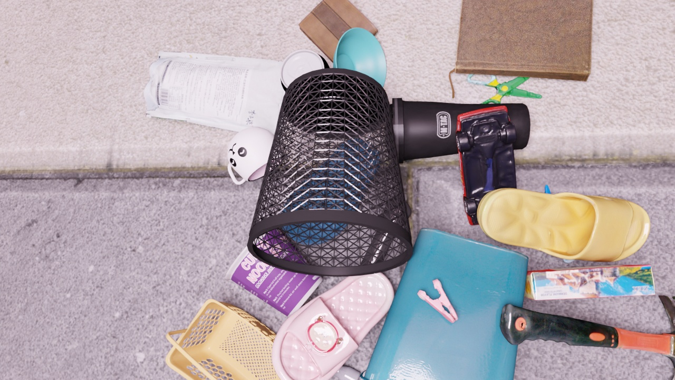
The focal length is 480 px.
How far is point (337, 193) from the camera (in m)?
0.785
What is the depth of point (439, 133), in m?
0.723
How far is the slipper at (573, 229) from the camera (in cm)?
69.6
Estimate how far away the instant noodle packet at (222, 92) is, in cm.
90.3
